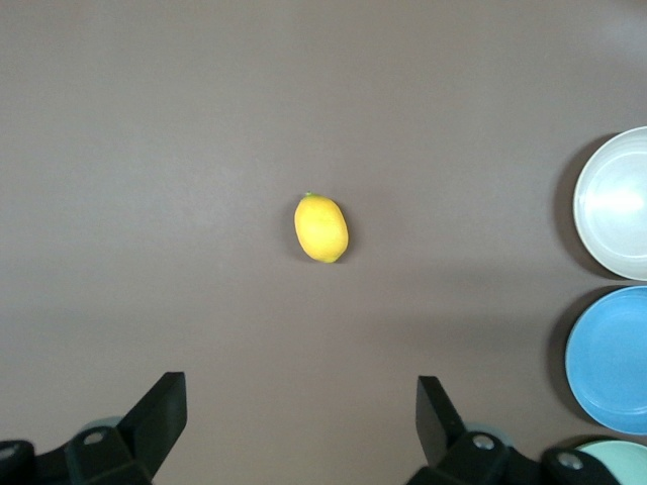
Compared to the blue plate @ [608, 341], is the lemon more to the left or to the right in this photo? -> left
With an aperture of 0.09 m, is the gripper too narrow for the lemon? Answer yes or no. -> no
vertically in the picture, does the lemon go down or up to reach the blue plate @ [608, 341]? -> down
